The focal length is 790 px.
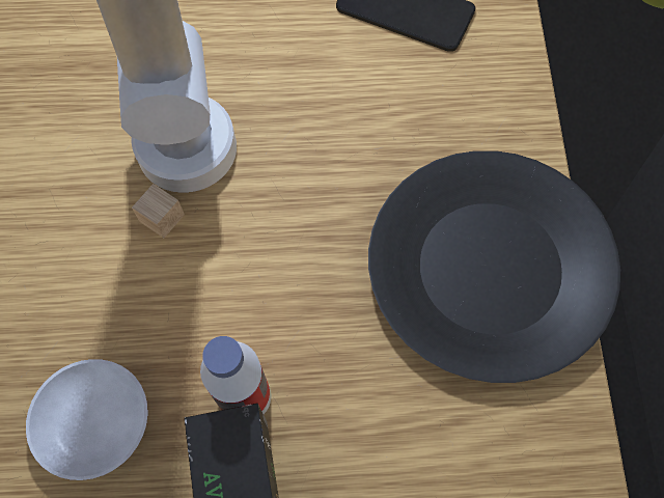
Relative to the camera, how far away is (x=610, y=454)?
71.1 cm

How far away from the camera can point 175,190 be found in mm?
823

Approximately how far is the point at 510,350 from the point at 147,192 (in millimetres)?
387

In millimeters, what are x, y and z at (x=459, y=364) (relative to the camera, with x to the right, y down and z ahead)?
(118, 107, 729)

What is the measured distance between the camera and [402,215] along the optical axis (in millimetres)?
797

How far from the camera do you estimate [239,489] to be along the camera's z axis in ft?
2.078

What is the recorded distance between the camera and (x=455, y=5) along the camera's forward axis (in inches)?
35.88

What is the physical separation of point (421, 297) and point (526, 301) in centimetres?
10.3

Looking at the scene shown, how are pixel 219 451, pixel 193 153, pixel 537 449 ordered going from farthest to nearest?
1. pixel 193 153
2. pixel 537 449
3. pixel 219 451

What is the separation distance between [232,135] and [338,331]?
232mm

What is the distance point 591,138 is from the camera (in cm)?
180.2

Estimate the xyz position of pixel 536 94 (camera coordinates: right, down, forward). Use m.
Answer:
(0.227, -0.171, 0.869)

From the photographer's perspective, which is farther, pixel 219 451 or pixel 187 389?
pixel 187 389

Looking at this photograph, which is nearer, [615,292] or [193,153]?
[615,292]

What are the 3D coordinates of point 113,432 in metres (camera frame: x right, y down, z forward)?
(-0.199, 0.167, 0.728)

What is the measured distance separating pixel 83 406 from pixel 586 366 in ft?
1.551

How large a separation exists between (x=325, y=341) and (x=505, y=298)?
0.182 metres

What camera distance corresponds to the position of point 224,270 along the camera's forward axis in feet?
2.604

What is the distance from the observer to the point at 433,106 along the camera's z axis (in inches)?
34.11

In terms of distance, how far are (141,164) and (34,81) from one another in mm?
190

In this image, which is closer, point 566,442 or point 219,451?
point 219,451

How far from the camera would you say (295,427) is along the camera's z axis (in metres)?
0.729

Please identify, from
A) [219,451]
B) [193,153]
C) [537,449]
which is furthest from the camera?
[193,153]
